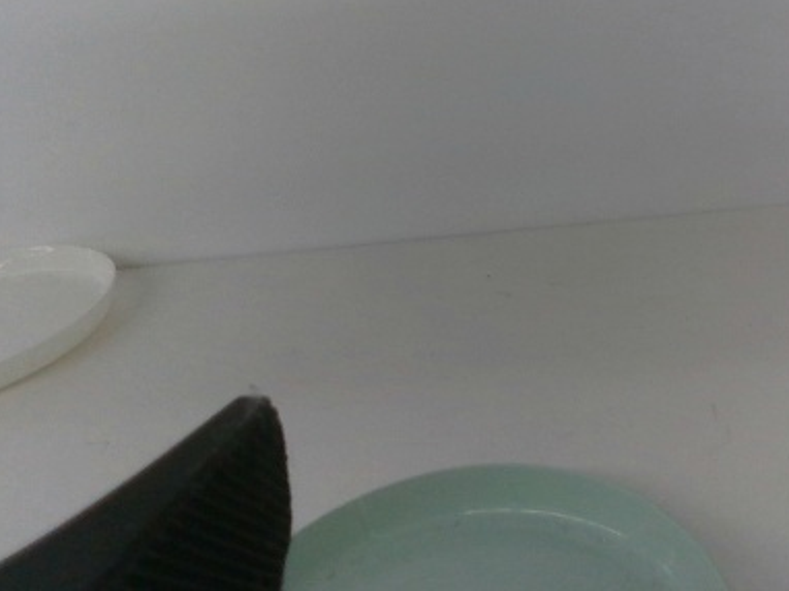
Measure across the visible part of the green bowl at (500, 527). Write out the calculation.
Actual size ≈ 14.9 cm
Opposite edges: (304, 527), (680, 527)
Size in pixels = 680 - 304 = 376 px
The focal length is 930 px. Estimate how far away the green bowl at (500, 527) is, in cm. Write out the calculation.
Distance = focal length · actual size / size in pixels = 930 · 14.9 / 376 = 36.9 cm
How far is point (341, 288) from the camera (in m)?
0.615
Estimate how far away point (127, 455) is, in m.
0.466
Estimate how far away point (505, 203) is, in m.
0.657
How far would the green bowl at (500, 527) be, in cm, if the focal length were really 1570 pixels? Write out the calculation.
Distance = focal length · actual size / size in pixels = 1570 · 14.9 / 376 = 62.2 cm
